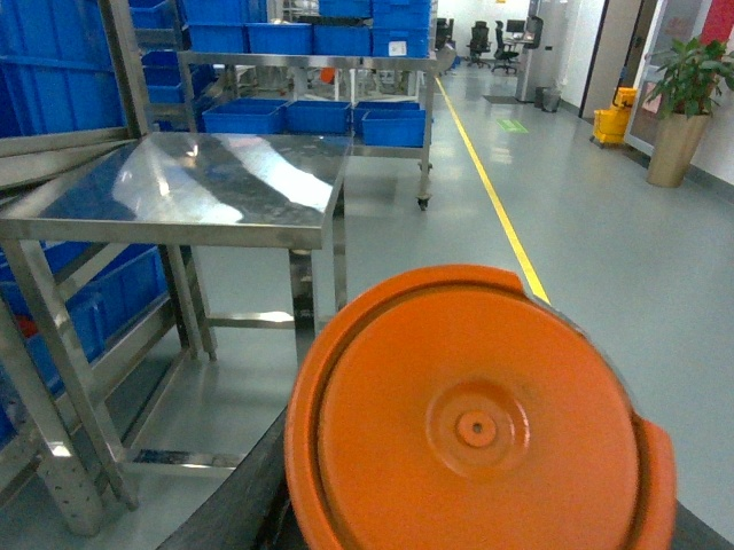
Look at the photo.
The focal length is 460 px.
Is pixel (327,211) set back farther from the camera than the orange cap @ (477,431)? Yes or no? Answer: Yes.
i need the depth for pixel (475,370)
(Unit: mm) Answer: Approx. 67 millimetres.
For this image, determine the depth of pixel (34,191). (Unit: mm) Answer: Approx. 814 millimetres.
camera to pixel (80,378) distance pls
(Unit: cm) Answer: Approx. 89.2 centimetres.
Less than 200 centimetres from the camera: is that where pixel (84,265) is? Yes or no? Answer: Yes.
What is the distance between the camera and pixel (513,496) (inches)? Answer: Approx. 2.6 inches.
